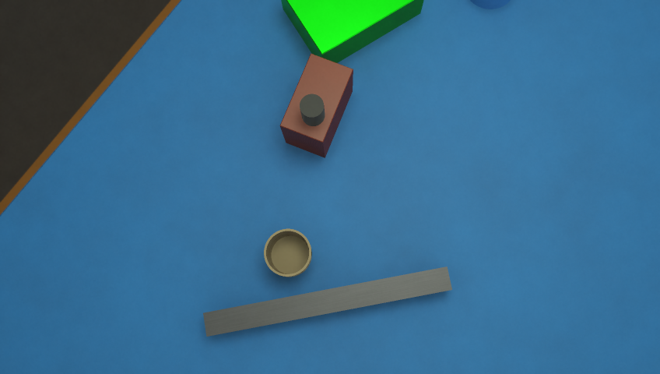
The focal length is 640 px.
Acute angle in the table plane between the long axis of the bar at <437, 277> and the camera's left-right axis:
11°
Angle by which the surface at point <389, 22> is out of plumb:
0°
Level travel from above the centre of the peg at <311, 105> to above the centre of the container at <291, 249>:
11.0 cm
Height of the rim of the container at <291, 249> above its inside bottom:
2.6 cm
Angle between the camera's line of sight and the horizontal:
79°
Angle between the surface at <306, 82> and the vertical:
90°
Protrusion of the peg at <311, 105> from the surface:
2.5 cm
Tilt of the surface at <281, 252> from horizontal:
0°
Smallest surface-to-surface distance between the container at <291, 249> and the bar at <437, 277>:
1.5 cm
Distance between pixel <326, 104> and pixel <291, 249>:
12.5 cm
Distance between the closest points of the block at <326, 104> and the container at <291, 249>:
7.1 cm
